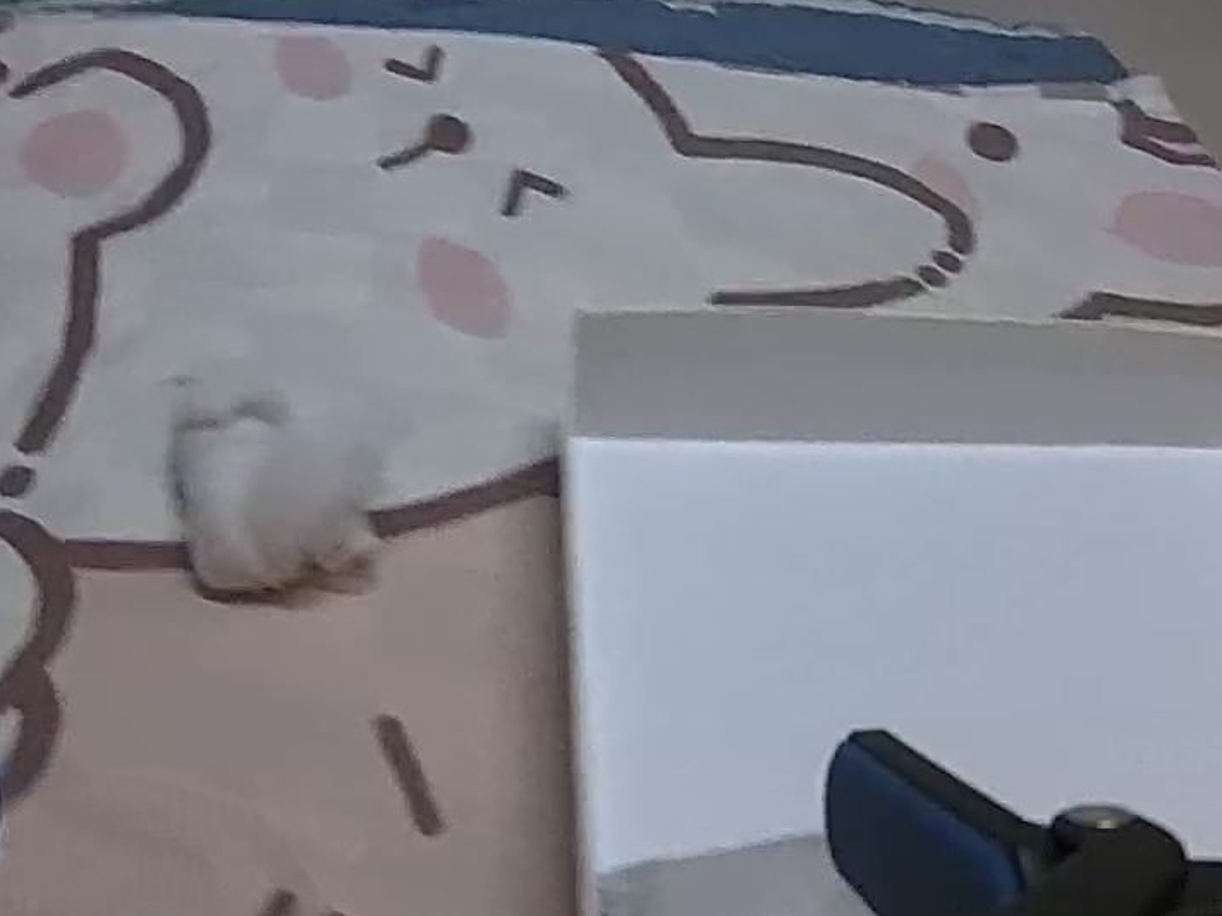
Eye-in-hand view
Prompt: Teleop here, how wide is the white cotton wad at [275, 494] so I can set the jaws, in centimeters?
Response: 5.6 centimeters

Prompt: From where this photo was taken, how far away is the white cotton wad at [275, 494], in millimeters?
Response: 346 millimeters

